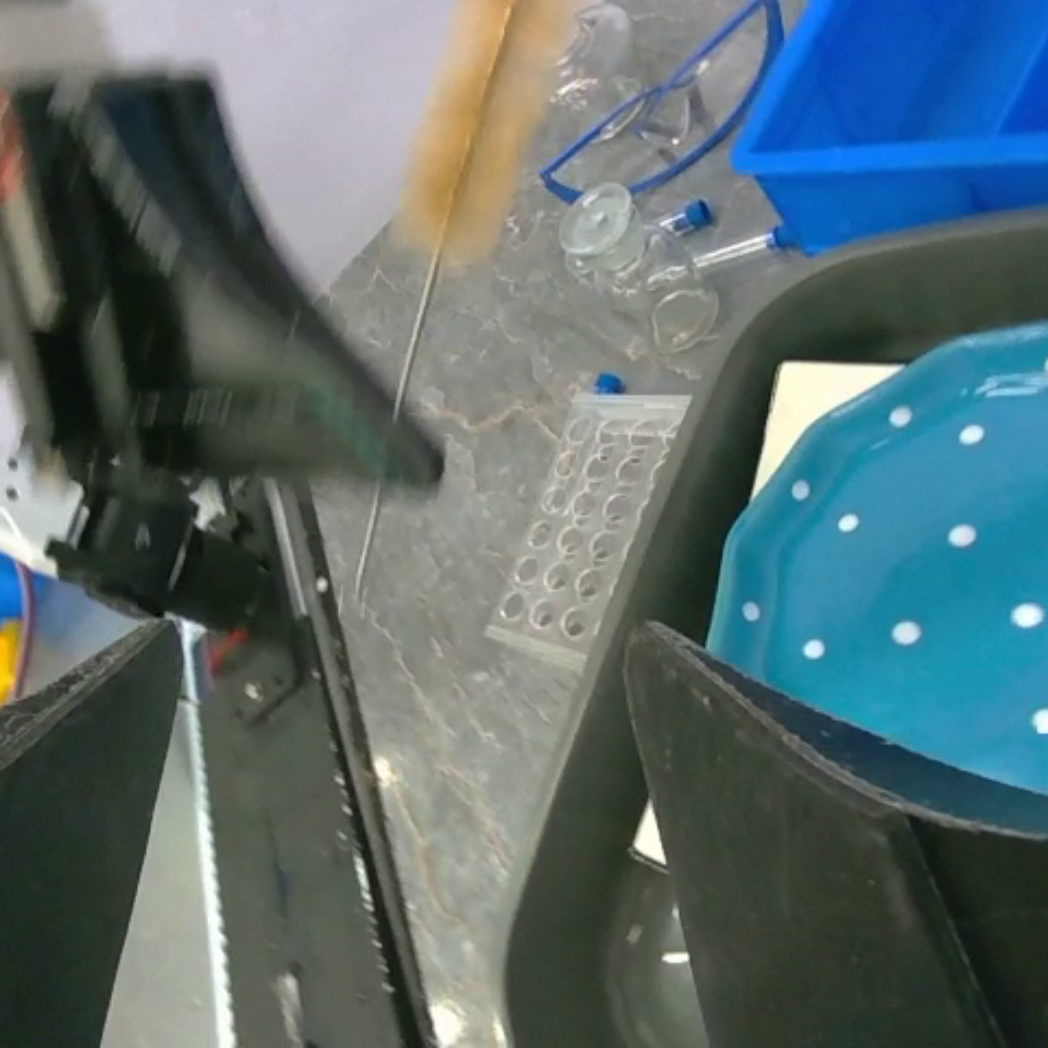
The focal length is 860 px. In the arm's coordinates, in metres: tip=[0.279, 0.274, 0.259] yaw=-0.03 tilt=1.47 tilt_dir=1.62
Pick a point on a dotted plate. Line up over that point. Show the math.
Dotted plate: at (920, 584)
Where the gripper would land: (828, 865)
Gap right in the image ≈ 0.065 m
Gap up in the image ≈ 0.071 m
Image right, in the arm's axes = (cos(yaw), sin(yaw)) = (cos(-0.03), sin(-0.03)) = (1.000, -0.030)
Image up, in the arm's axes = (-sin(yaw), cos(yaw)) = (0.030, 1.000)
Move = gap right × image right + gap up × image up = 0.065 × (1.000, -0.030) + 0.071 × (0.030, 1.000) = (0.067, 0.069) m
Target = tip + move = (0.279, 0.274) + (0.067, 0.069) = (0.346, 0.343) m
Distance to move = √(0.067² + 0.069²) = 0.096 m
Lined up already (within 0.02 m)? 0.096 ≥ 0.02, so no
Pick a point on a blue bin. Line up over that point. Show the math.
Blue bin: at (904, 114)
Where the gripper would land: (828, 865)
Gap right in the image ≈ 0.127 m
Gap up in the image ≈ 0.319 m
Image right, in the arm's axes = (cos(yaw), sin(yaw)) = (cos(-0.03), sin(-0.03)) = (1.000, -0.030)
Image up, in the arm's axes = (-sin(yaw), cos(yaw)) = (0.030, 1.000)
Move = gap right × image right + gap up × image up = 0.127 × (1.000, -0.030) + 0.319 × (0.030, 1.000) = (0.137, 0.315) m
Target = tip + move = (0.279, 0.274) + (0.137, 0.315) = (0.416, 0.589) m
Distance to move = √(0.137² + 0.315²) = 0.344 m
Lined up already (within 0.02 m)? 0.344 ≥ 0.02, so no
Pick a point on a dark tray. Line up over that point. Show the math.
Dark tray: at (588, 981)
Where the gripper would land: (828, 865)
Gap right in the image ≈ -0.095 m
Gap up in the image ≈ -0.032 m
Image right, in the arm's axes = (cos(yaw), sin(yaw)) = (cos(-0.03), sin(-0.03)) = (1.000, -0.030)
Image up, in the arm's axes = (-sin(yaw), cos(yaw)) = (0.030, 1.000)
Move = gap right × image right + gap up × image up = -0.095 × (1.000, -0.030) + (-0.032) × (0.030, 1.000) = (-0.096, -0.029) m
Target = tip + move = (0.279, 0.274) + (-0.096, -0.029) = (0.183, 0.245) m
Distance to move = √((-0.096)² + (-0.029)²) = 0.100 m
Lined up already (within 0.02 m)? 0.100 ≥ 0.02, so no
